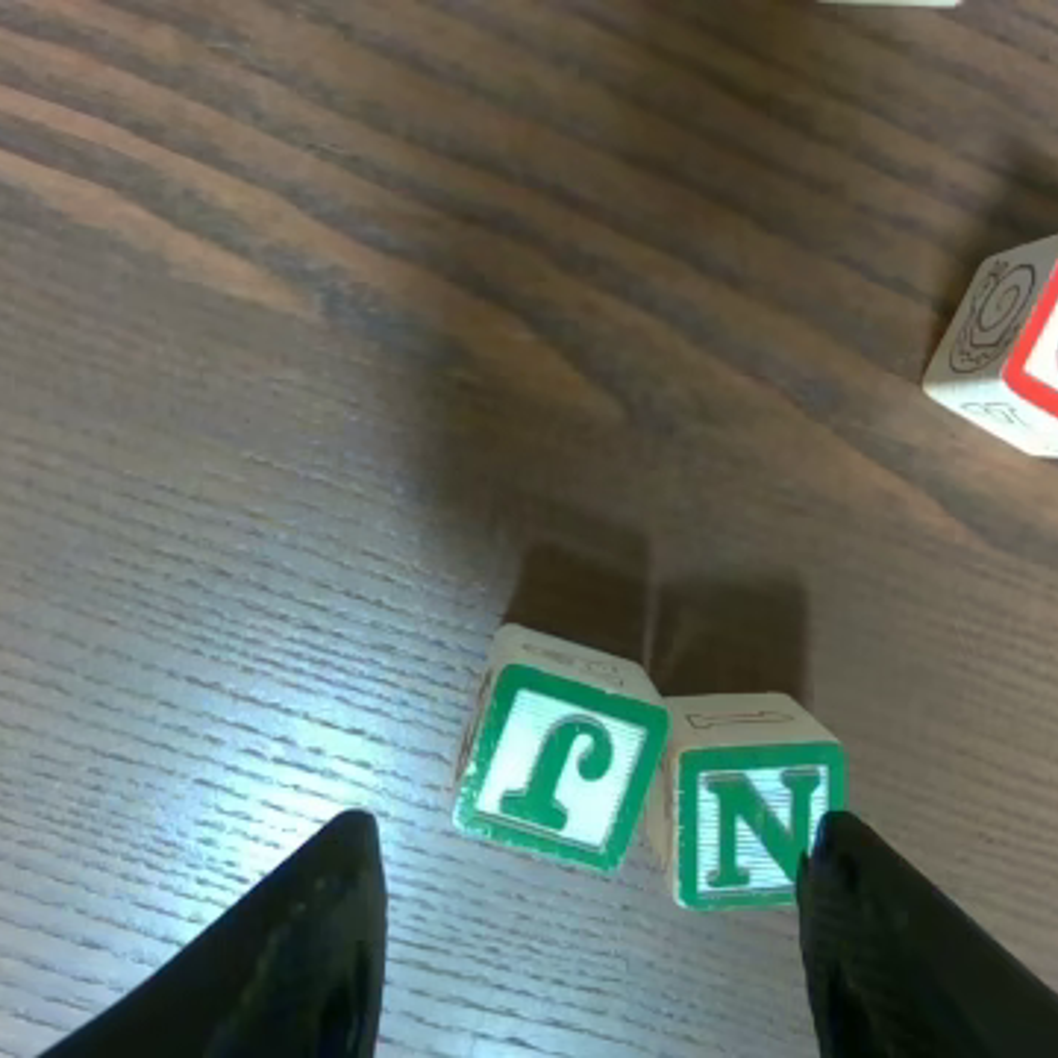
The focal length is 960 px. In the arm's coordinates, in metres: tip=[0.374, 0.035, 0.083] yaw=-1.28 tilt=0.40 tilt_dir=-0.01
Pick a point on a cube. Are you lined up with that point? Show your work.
Cube: at (562, 747)
Where the gripper would land: (532, 709)
Offset right in the image ~ 0.004 m
Offset up in the image ~ -0.007 m
Image right, in the arm's axes = (cos(yaw), sin(yaw)) = (cos(-1.28), sin(-1.28)) = (0.287, -0.958)
Image up, in the arm's axes = (-sin(yaw), cos(yaw)) = (0.958, 0.287)
Move = offset right * image right + offset up * image up = 0.004 * (0.287, -0.958) + (-0.007) * (0.958, 0.287) = (-0.006, -0.006) m
New position = tip + move = (0.374, 0.035) + (-0.006, -0.006) = (0.368, 0.029) m
Length of the move = sqrt((-0.006)**2 + (-0.006)**2) = 0.008 m
Lined up (within 0.02 m)? 0.008 < 0.02, so yes
